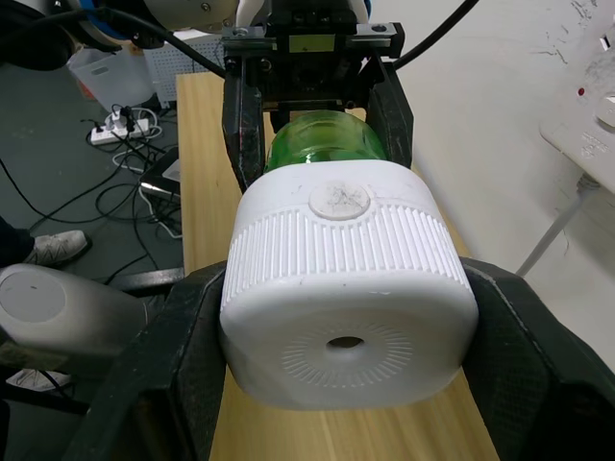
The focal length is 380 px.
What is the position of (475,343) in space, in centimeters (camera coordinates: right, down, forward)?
(3.7, 2.5, 8.1)

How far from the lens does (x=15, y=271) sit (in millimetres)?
348

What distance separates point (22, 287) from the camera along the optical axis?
345 millimetres

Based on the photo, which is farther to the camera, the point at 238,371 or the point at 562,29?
the point at 562,29

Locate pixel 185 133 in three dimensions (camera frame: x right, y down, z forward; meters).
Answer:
(-0.167, -0.132, 0.512)

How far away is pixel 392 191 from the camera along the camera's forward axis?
0.081 m

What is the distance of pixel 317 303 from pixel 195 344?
2.3 centimetres

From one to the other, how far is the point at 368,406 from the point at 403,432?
8.68 inches

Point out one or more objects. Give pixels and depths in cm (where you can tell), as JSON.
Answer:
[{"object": "heater", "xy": [346, 316], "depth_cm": 7.0}, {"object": "floor", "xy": [72, 182]}]

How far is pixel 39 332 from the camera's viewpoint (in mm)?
340

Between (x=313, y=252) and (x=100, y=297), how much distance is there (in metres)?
0.411

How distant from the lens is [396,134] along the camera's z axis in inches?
5.47

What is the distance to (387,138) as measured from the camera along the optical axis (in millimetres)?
139

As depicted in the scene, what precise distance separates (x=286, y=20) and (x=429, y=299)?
124 mm

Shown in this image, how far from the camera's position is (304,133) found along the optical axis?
0.123m

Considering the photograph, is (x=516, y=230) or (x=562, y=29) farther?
(x=516, y=230)

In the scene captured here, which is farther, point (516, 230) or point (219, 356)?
point (516, 230)

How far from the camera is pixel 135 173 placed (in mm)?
1370
